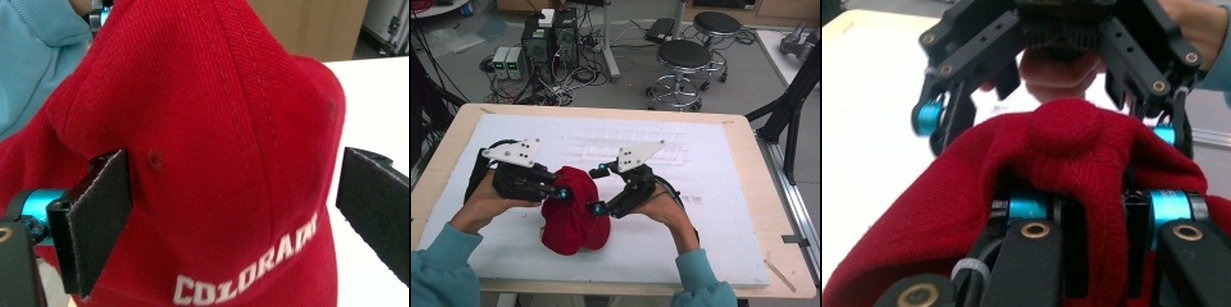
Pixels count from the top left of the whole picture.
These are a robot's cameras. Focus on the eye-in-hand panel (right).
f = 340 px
Input: How far is the point at [1141, 258] from me, looking through this camera (m)? Round it.
Output: Looks like 0.08 meters.
Input: Please report the distance between the lens and the point at [948, 120]. In m, please. Round it.
Output: It's 0.16 meters away.
Input: Hey, which is nearer the camera, the point at [1053, 16] or the crown button located at [1067, 127]?
Output: The crown button located at [1067, 127], I think.
